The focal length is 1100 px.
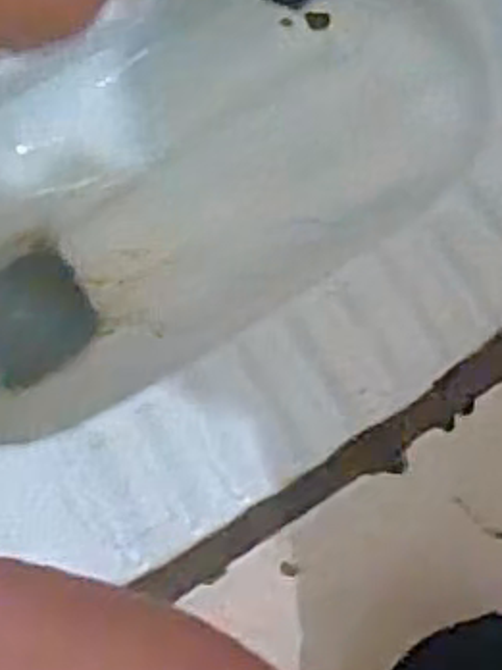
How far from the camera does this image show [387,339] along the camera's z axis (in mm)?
672

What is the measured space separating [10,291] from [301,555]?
0.31 metres

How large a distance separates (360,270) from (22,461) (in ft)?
0.76

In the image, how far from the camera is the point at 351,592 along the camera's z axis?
63.5cm

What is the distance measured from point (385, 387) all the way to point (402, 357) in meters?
0.02

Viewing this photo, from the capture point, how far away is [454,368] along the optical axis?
0.67 meters

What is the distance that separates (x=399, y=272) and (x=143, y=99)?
229 mm

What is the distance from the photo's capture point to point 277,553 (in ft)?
2.11

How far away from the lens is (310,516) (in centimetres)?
65.0

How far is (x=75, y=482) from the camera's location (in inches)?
25.84

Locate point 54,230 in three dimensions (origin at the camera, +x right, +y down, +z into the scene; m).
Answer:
(-0.145, -0.078, 0.811)

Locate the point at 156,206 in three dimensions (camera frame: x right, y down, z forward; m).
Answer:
(-0.067, -0.091, 0.778)

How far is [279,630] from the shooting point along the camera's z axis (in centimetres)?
62.3

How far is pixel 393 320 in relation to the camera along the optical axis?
0.67 metres

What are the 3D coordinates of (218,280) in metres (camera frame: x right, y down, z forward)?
(-0.023, -0.039, 0.771)

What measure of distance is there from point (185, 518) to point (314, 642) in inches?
3.82

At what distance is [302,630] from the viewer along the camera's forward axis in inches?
24.55

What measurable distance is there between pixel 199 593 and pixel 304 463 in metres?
0.09
